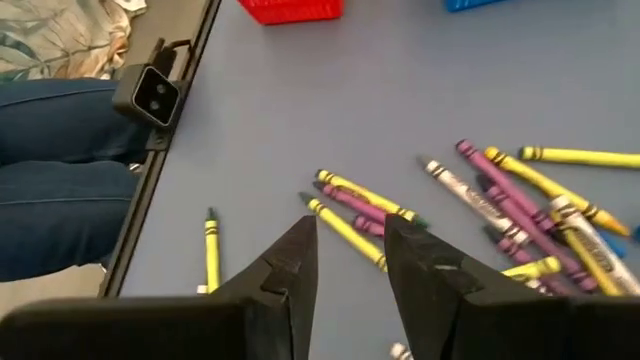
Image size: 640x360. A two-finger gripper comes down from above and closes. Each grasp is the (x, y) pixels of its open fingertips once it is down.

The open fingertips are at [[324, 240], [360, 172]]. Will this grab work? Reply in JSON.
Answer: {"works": true}

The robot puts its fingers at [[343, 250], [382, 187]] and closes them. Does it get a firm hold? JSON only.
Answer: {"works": true}

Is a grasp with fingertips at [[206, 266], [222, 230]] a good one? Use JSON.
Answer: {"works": false, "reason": "slips"}

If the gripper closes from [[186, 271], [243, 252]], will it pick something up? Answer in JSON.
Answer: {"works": true}

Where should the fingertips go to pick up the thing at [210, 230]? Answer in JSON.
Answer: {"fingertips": [[197, 252], [231, 244]]}

